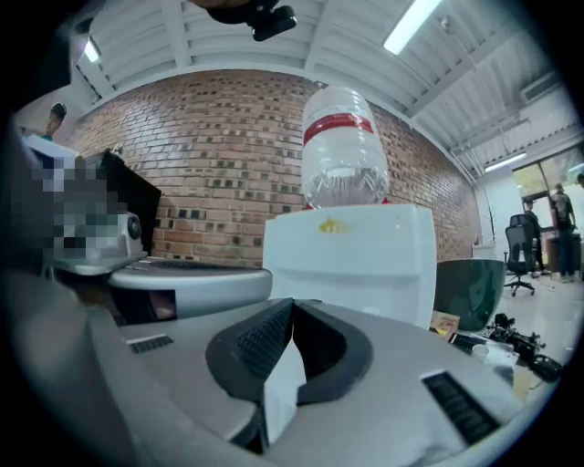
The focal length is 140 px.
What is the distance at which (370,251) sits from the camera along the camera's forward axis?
0.175m

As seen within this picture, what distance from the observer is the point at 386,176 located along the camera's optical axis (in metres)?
0.269

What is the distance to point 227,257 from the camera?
2.005 feet

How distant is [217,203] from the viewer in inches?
24.89

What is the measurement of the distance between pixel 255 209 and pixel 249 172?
8.17 inches

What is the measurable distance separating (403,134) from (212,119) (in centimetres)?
190.0

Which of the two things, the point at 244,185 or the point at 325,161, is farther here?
the point at 244,185

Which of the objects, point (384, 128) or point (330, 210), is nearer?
point (330, 210)

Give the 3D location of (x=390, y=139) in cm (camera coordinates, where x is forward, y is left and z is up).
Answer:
(102.9, -95.0, 88.8)

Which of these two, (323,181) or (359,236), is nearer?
(359,236)

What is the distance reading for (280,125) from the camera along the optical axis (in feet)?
2.534

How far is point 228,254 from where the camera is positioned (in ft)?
2.013

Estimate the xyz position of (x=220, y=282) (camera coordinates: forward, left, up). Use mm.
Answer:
(69, 40, -29)

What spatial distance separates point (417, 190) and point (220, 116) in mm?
1729

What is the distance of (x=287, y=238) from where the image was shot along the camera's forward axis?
0.240 meters

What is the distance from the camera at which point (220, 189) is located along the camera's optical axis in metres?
0.644

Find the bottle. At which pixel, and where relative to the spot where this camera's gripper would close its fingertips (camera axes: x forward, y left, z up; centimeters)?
[343, 160], offset (15.3, -11.3, 19.7)

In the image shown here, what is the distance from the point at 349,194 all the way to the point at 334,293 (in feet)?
0.642

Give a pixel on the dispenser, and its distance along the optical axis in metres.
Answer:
[352,255], 0.186 metres
